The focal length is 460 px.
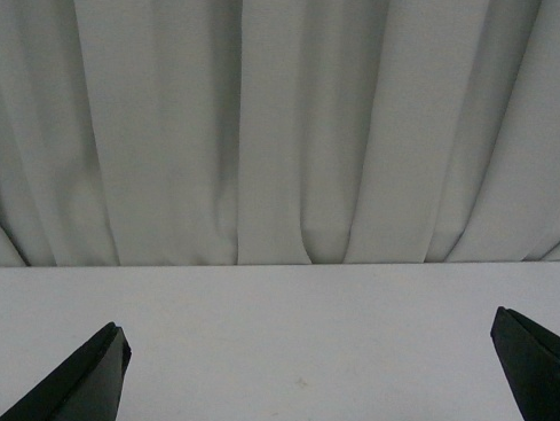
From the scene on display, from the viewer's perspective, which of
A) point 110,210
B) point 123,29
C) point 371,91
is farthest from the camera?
point 110,210

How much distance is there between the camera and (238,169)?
0.464 metres

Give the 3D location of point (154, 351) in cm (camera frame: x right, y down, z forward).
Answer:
(-12.5, 14.0, 44.2)

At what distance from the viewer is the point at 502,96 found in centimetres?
45.7

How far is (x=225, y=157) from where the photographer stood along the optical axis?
475 mm

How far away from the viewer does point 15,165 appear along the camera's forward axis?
0.478 m

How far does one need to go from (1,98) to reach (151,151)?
156 mm

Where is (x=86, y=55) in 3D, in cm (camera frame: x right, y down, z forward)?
(-17.1, -13.7, 39.5)

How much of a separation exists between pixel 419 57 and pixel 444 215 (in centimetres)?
19.6

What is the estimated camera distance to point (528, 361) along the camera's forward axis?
0.090 m

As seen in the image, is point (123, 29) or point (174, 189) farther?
point (174, 189)

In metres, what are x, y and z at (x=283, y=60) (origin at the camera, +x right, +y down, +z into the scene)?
(0.003, -0.129, 0.395)

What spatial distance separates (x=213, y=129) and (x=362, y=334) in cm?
25.6

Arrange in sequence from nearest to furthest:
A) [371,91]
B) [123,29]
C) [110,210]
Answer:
1. [123,29]
2. [371,91]
3. [110,210]

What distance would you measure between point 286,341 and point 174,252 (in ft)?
0.600

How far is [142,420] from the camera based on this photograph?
14.62 inches

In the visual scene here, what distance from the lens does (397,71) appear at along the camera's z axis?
1.334 feet

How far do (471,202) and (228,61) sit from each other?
0.307m

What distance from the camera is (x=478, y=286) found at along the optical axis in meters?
0.542

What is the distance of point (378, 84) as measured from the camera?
413 mm

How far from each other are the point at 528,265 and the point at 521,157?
0.177 metres

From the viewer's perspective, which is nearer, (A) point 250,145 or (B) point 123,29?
(B) point 123,29
